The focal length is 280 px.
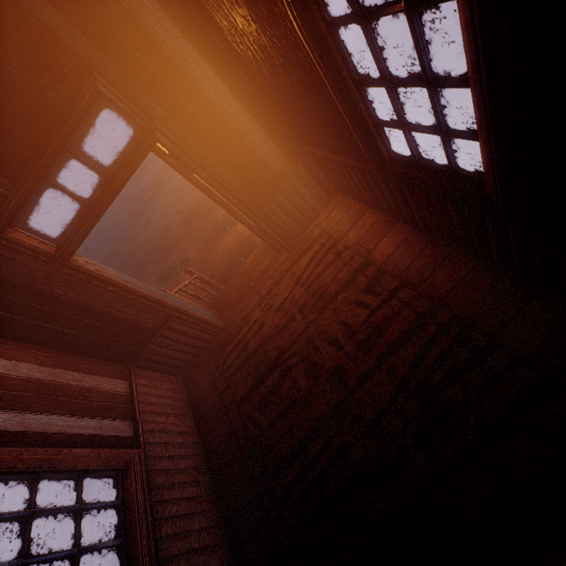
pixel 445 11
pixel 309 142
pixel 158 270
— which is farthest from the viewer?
pixel 158 270

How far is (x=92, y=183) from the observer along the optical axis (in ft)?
77.8

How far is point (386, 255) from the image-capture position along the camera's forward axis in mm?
3211

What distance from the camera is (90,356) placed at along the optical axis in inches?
143

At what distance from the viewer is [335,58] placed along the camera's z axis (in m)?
1.76

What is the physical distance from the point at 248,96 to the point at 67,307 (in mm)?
3046

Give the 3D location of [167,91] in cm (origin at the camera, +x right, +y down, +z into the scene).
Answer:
(-107, -178, 263)

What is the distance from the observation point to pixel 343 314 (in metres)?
3.18

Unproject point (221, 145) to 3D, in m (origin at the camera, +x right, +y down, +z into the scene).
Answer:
(-0.67, -1.50, 3.08)

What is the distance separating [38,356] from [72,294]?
0.80 meters

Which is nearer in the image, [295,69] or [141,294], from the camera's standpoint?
[295,69]

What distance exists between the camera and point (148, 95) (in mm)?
2572

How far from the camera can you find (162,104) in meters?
2.66

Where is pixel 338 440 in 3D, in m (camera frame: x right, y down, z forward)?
(0.51, 1.47, 2.63)

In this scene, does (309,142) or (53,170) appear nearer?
(53,170)

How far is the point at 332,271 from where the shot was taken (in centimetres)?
355

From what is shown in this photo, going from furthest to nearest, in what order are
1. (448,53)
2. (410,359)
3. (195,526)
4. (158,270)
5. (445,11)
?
(158,270) → (445,11) → (448,53) → (195,526) → (410,359)

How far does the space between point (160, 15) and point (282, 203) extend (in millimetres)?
2099

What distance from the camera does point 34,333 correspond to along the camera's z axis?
3.17 m

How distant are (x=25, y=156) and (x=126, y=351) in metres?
2.47

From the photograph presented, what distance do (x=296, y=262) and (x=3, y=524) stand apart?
5949mm

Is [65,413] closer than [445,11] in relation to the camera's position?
Yes

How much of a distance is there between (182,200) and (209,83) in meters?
8.49
